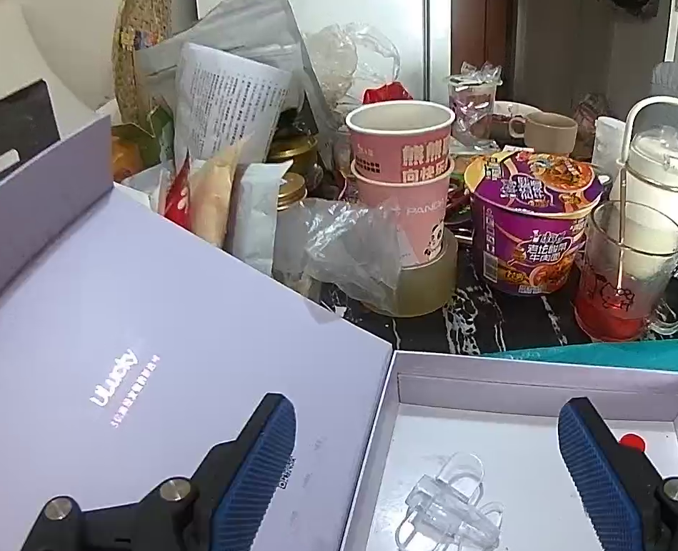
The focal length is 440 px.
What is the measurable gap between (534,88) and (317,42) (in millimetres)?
3217

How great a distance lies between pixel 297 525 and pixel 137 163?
0.432m

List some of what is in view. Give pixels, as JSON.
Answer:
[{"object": "clear plastic clip", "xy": [450, 508]}]

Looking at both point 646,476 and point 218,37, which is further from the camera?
point 218,37

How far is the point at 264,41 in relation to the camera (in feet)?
1.325

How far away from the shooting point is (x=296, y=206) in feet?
1.016

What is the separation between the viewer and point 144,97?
1.505 ft

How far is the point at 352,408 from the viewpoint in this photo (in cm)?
23.9

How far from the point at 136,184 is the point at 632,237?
0.469m

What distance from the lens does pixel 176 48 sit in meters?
0.415

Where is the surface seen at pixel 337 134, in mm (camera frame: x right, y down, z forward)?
(-6, -178, 539)

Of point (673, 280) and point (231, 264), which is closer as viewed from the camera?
point (231, 264)

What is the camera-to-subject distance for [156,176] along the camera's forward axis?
43.7 cm

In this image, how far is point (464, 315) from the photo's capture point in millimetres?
396

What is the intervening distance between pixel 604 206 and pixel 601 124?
19.9 cm

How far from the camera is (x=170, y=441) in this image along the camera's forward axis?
0.186 metres

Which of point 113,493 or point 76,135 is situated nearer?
point 113,493

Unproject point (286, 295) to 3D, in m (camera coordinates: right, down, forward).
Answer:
(-0.033, 0.012, 0.274)
